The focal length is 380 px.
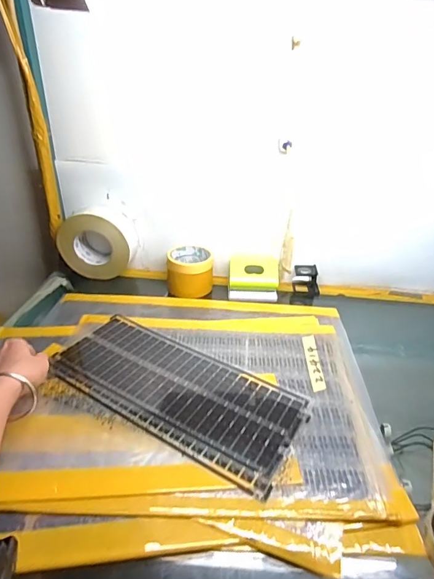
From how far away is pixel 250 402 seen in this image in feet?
1.75

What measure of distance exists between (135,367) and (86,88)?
518 mm

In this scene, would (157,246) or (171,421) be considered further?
(157,246)

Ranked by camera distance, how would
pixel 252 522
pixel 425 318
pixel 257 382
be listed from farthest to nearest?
1. pixel 425 318
2. pixel 257 382
3. pixel 252 522

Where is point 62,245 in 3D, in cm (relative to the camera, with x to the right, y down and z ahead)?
(-31.0, -9.0, 79.1)

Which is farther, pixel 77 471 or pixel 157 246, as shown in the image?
pixel 157 246

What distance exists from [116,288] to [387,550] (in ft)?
2.28

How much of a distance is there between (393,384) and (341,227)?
464 mm

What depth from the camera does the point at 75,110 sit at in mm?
724

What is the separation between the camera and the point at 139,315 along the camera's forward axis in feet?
2.40

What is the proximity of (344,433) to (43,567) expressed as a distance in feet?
1.15

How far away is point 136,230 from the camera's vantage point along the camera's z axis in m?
0.82

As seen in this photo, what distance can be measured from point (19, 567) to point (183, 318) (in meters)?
0.42

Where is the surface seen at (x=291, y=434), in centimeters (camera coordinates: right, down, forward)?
(9.6, 18.5, 48.8)

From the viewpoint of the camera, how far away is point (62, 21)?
0.63m

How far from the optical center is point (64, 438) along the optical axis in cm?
48.5

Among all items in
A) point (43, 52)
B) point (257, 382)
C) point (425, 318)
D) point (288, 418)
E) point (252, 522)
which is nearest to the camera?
point (252, 522)

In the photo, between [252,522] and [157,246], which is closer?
[252,522]

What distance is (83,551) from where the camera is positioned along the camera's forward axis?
37.8cm

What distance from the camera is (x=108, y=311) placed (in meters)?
0.74

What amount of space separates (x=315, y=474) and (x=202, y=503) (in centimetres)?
13.2

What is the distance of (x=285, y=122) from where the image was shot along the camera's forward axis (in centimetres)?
97.9

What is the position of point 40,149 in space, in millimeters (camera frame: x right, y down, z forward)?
(-328, -261, 725)
